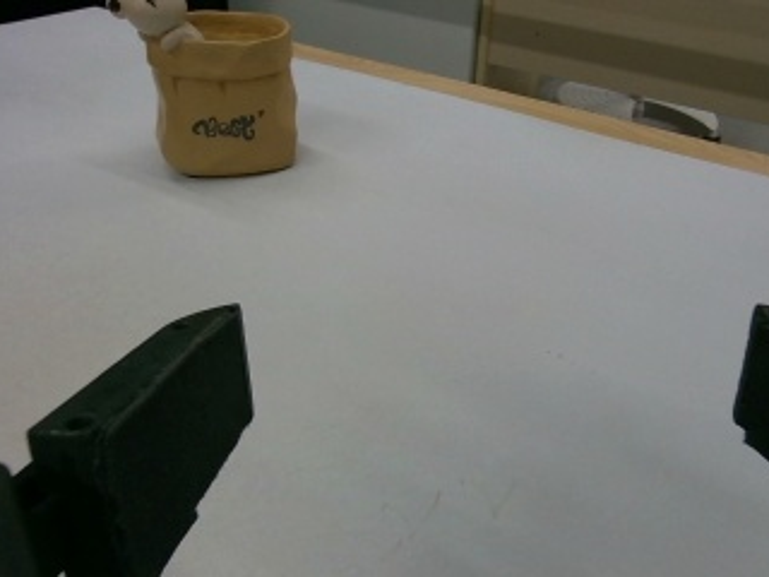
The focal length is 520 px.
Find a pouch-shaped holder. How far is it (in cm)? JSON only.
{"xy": [227, 111], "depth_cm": 28.2}
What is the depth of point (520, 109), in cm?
47.3
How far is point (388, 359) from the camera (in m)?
0.207
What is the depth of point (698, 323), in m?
0.235
